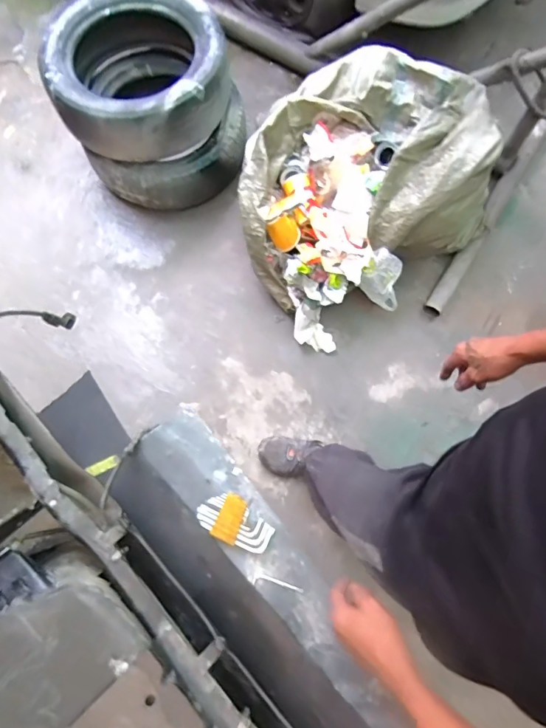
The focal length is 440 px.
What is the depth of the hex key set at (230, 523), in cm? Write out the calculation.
Edge pixels: (208, 499), (264, 552)
Actual size: about 12.2 cm
Size in pixels = sqrt((264 - 208)^2 + (552 - 499)^2) = 77 px
Distance from the camera = focal length * actual size / size in pixels = 440 * 12.2 / 77 = 69.7 cm
